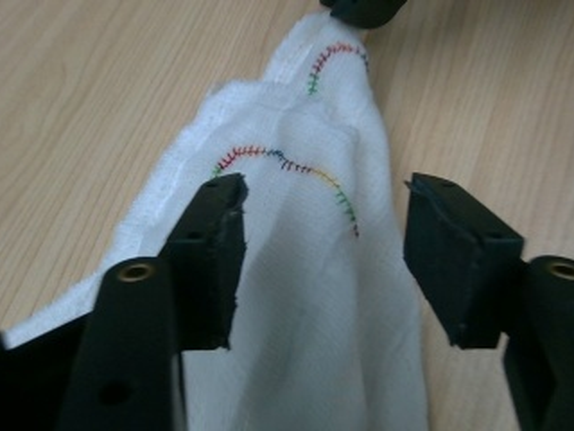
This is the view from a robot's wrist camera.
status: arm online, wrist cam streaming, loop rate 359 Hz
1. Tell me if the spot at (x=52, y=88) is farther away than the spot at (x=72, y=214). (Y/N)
Y
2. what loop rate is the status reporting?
359 Hz
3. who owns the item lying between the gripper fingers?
can't tell from the photo
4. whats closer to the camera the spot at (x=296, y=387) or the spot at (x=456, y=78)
The spot at (x=296, y=387) is nearer the lens.
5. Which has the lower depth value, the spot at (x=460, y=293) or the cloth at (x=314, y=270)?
The spot at (x=460, y=293), I think.
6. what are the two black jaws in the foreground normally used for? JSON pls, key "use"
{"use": "gripping and holding objects"}
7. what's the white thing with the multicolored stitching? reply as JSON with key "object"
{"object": "cloth"}
